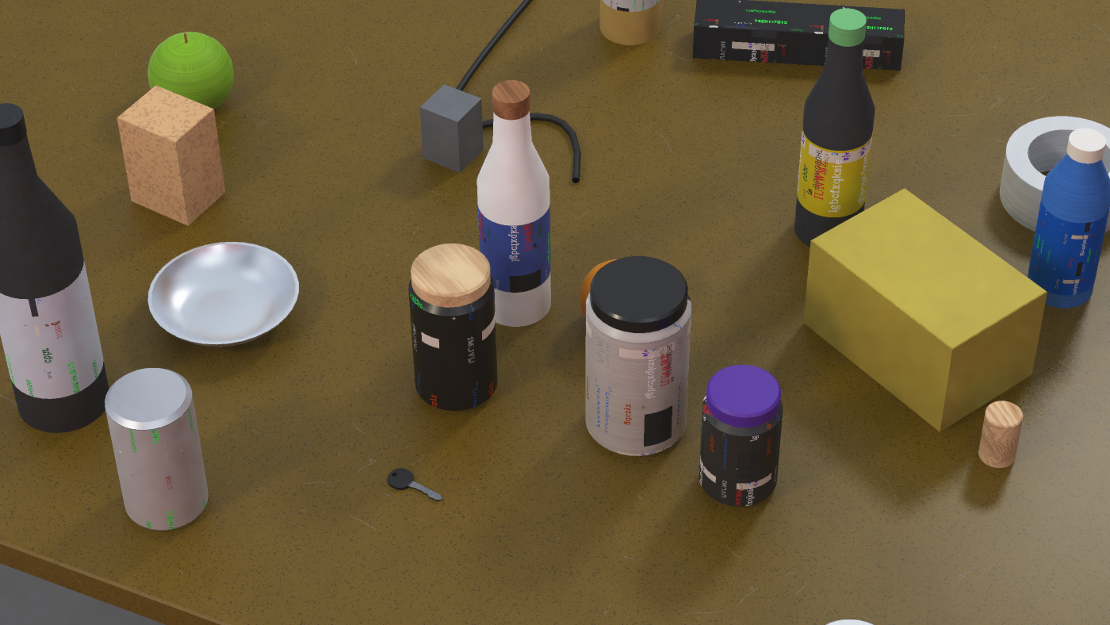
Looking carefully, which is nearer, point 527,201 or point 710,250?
point 527,201

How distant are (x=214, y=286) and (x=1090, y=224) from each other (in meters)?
0.749

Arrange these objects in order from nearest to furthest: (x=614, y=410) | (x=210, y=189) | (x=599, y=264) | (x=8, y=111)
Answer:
1. (x=8, y=111)
2. (x=614, y=410)
3. (x=599, y=264)
4. (x=210, y=189)

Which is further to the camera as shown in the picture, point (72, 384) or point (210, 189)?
point (210, 189)

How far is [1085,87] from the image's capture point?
2250mm

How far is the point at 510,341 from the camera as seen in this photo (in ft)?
6.571

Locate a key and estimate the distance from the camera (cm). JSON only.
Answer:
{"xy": [407, 481], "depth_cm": 188.2}

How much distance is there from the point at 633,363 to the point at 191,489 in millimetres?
357

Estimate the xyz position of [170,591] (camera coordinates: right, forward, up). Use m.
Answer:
(-0.295, 1.806, -0.214)

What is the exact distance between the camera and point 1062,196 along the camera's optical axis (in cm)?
195.3

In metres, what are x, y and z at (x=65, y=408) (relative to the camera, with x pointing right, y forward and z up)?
(-0.397, 1.912, -0.078)

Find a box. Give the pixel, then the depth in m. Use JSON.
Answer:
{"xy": [923, 308], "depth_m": 1.890}

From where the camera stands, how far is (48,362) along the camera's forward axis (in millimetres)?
1874

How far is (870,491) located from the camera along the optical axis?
1.875 metres

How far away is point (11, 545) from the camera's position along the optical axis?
184.2 cm

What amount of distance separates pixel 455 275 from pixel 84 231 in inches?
16.64

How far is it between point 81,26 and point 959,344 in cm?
97.0

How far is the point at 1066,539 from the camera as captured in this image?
6.026 ft

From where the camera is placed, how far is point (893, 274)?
1.919m
